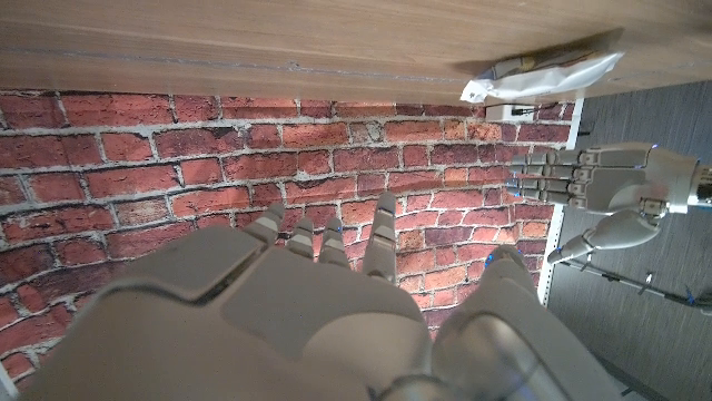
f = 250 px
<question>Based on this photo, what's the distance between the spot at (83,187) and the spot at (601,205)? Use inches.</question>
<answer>38.8</answer>
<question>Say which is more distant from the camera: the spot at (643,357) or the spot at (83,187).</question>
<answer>spot at (643,357)</answer>
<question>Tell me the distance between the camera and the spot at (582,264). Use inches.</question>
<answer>68.8</answer>
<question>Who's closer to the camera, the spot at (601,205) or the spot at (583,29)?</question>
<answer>spot at (583,29)</answer>
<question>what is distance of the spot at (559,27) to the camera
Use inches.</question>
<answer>10.1</answer>
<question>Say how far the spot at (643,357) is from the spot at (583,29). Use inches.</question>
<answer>86.3</answer>
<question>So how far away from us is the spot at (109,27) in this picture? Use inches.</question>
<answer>9.3</answer>
